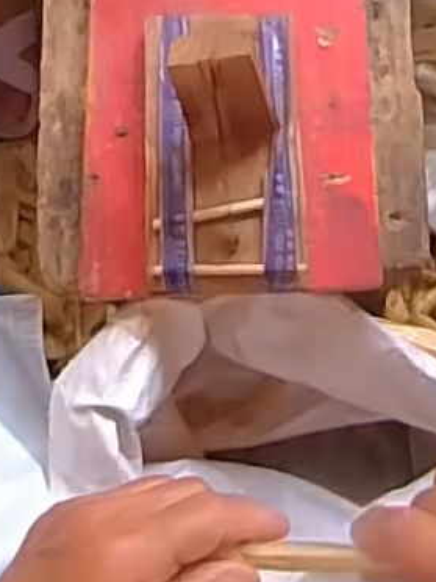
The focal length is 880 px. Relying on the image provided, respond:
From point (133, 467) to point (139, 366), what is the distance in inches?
2.22

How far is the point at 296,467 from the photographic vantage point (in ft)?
2.34

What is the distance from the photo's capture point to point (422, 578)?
0.34m

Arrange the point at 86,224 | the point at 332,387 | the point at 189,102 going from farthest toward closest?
the point at 332,387
the point at 86,224
the point at 189,102

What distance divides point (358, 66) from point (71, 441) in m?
0.27

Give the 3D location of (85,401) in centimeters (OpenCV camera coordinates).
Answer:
(-7.1, 5.8, 48.7)

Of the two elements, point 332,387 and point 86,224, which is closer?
point 86,224

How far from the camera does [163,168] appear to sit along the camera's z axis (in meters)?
0.48

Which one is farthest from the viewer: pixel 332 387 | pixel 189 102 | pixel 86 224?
pixel 332 387

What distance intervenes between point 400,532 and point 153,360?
7.77 inches

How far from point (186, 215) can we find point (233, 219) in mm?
26

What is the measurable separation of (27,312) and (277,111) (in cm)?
30.2

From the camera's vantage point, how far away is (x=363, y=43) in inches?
19.96

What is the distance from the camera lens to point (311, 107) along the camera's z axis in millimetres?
500

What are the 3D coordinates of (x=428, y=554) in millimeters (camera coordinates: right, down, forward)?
(78, 96, 334)

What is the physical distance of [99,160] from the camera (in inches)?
19.98

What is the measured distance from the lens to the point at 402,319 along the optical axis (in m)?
0.69

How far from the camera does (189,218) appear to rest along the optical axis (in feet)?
1.55

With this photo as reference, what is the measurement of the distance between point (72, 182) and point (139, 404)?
0.14m

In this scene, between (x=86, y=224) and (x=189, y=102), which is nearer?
(x=189, y=102)

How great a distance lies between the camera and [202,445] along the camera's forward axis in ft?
2.12

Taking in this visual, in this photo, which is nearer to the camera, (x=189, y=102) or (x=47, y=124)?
(x=189, y=102)

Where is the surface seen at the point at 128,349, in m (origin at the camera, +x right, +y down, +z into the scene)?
(-0.049, 0.031, 0.494)
